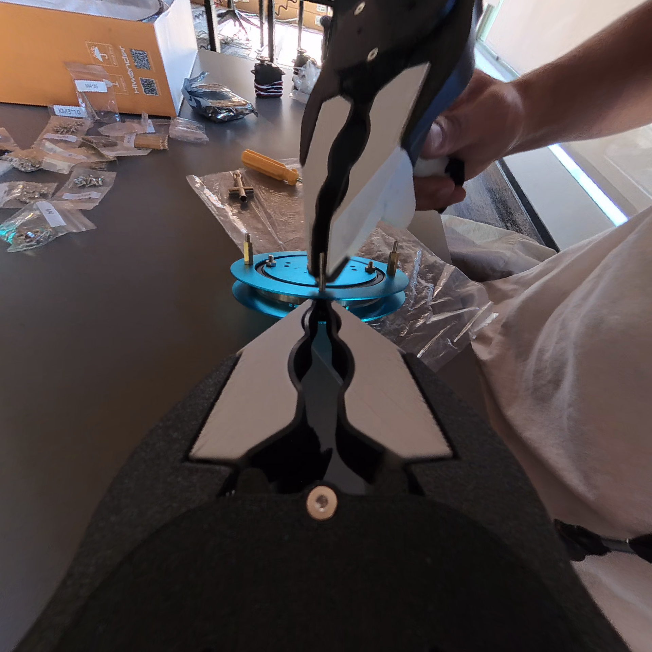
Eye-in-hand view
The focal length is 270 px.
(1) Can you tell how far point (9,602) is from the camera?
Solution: 4.4 inches
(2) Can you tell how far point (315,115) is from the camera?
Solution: 6.3 inches
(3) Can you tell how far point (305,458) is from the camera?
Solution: 6.3 inches
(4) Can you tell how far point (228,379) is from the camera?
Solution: 3.3 inches
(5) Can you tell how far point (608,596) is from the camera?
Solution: 6.3 inches
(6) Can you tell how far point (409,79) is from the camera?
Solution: 4.9 inches
